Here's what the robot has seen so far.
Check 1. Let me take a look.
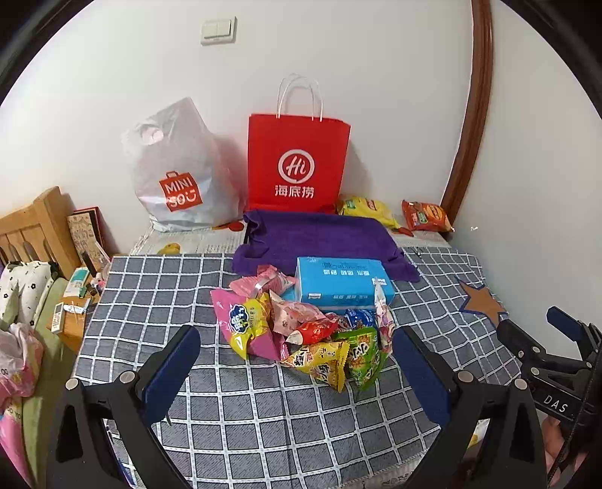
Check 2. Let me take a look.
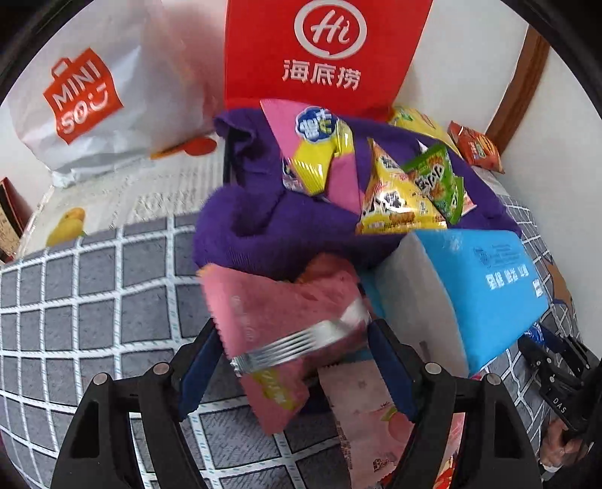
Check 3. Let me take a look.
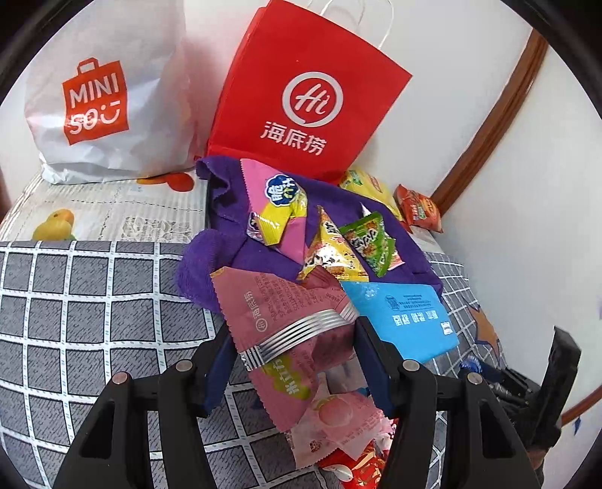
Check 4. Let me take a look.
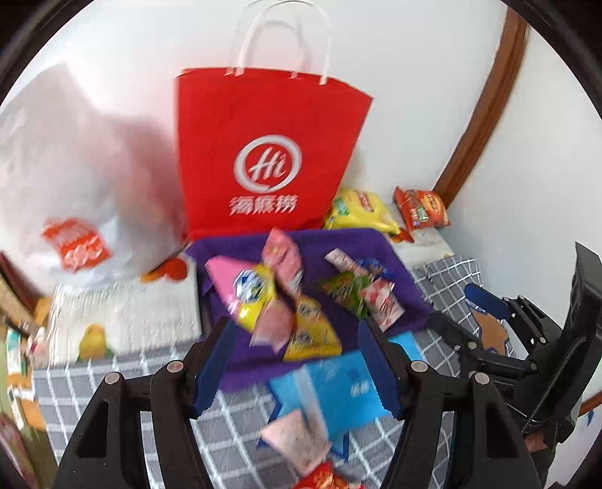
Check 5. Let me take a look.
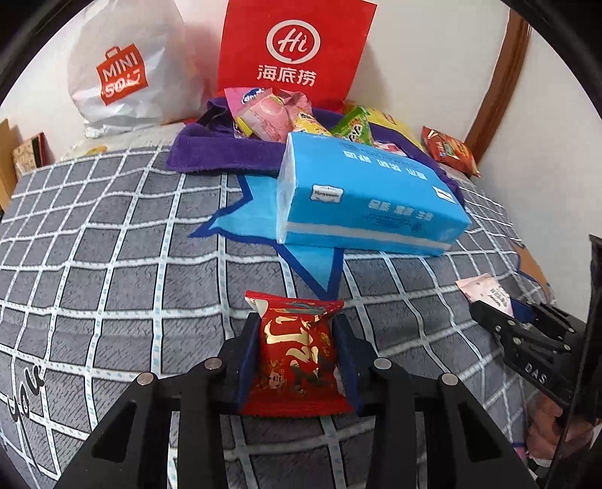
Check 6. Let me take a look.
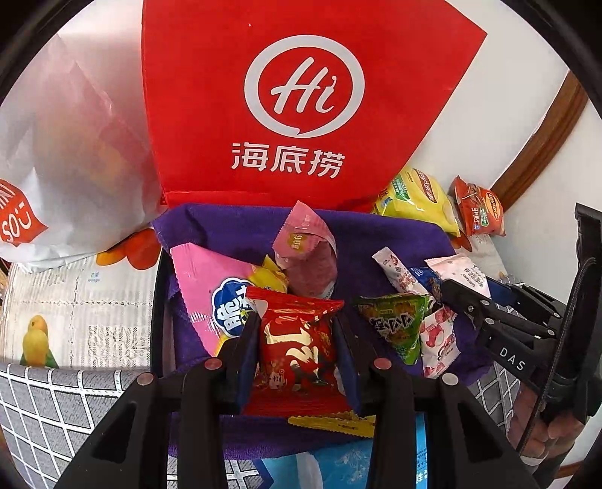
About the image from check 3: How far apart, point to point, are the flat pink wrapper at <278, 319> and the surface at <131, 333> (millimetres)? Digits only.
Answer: 119
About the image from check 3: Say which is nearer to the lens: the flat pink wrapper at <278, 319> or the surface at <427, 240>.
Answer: flat pink wrapper at <278, 319>
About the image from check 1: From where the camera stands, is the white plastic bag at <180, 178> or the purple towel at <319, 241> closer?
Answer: white plastic bag
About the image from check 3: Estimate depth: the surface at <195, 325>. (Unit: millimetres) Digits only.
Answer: 161
